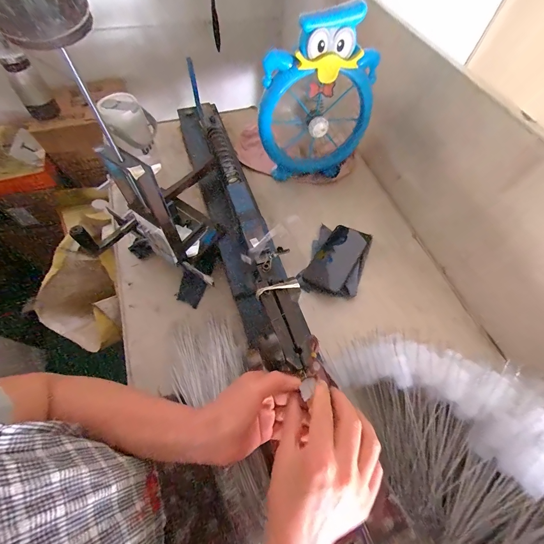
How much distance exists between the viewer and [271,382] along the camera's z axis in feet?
0.945

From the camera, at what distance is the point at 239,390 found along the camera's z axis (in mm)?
289

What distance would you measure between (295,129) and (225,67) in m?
0.690

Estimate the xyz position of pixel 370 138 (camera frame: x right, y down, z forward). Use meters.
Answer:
(0.227, -0.306, 0.653)

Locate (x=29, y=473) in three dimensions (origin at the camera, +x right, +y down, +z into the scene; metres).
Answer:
(-0.168, 0.140, 0.196)

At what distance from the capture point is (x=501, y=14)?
112.8cm

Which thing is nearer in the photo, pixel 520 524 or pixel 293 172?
pixel 520 524

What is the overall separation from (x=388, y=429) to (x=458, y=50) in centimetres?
157.4

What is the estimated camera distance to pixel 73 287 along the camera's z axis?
2.082 ft

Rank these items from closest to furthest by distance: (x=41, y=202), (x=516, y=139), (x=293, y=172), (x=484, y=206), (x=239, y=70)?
(x=516, y=139), (x=484, y=206), (x=293, y=172), (x=41, y=202), (x=239, y=70)

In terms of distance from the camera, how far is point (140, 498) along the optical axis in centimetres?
26.5

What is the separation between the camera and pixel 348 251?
55.9 centimetres

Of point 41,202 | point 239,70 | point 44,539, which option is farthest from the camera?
point 239,70

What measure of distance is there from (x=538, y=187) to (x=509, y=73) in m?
1.647

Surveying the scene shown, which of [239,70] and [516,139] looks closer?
[516,139]

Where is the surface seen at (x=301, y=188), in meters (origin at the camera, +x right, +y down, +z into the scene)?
(0.070, -0.200, 0.674)

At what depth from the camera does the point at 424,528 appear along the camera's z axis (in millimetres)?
365

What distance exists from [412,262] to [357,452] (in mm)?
454

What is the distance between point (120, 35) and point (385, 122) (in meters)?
0.931

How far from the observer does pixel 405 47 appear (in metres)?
0.530

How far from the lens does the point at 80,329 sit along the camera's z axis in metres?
0.579

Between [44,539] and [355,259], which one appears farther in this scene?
[355,259]

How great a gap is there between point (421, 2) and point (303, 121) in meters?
0.897
